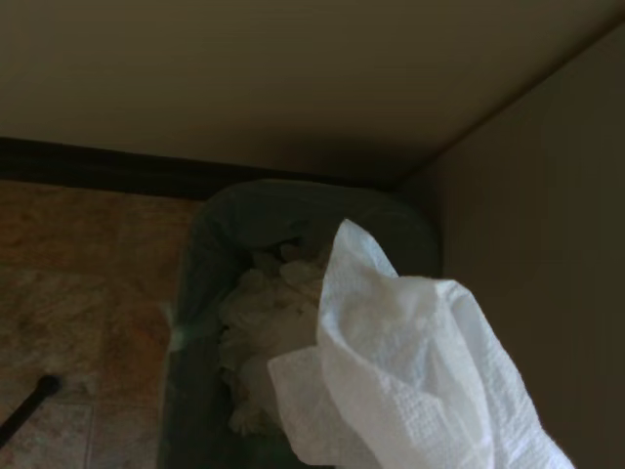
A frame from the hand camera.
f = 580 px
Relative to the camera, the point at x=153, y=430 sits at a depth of 43.7 in.
